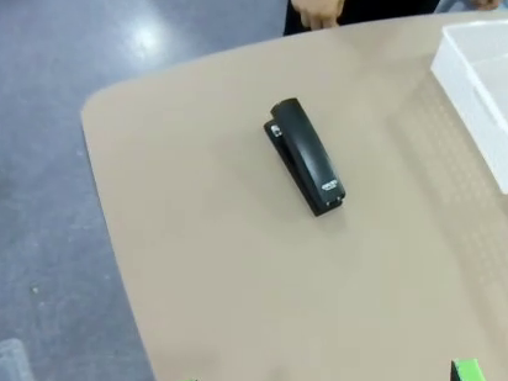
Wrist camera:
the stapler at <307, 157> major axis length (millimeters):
120
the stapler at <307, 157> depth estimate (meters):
0.426
